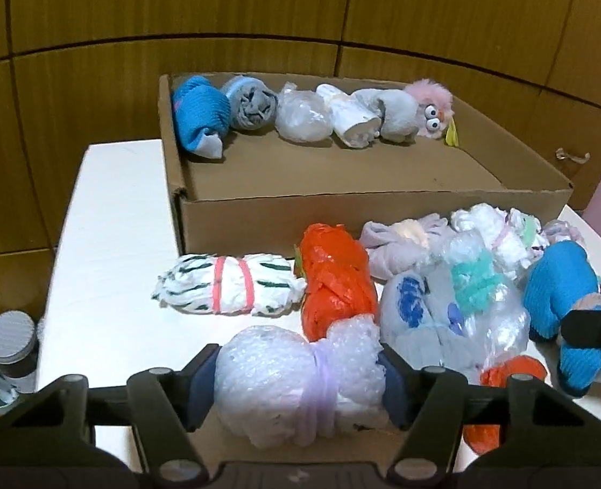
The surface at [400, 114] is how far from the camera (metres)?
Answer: Around 0.368m.
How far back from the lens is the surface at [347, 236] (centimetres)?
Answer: Approximately 21.3cm.
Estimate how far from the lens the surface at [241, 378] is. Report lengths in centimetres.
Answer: About 11.7cm from the camera.
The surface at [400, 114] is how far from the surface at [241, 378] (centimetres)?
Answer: The distance is about 32.3cm.
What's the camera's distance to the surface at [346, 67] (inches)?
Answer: 15.8in from the camera.
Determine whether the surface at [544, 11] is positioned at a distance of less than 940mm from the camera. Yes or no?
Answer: Yes.
